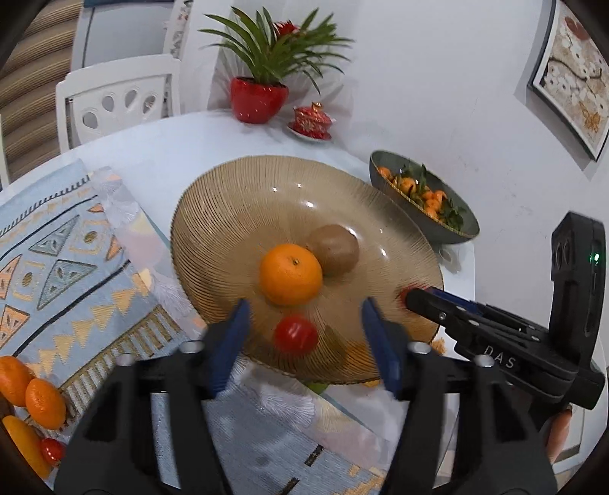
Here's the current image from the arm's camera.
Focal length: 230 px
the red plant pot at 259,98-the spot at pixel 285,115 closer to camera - the red plant pot at 259,98
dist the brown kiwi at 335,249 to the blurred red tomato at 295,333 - 10.8 cm
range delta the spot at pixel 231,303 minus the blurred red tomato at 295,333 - 3.6 cm
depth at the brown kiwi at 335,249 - 24.0 cm
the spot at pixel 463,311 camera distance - 11.9 cm
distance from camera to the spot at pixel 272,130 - 54.7 cm
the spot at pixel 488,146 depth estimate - 38.2 cm
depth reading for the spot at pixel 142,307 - 15.9 cm
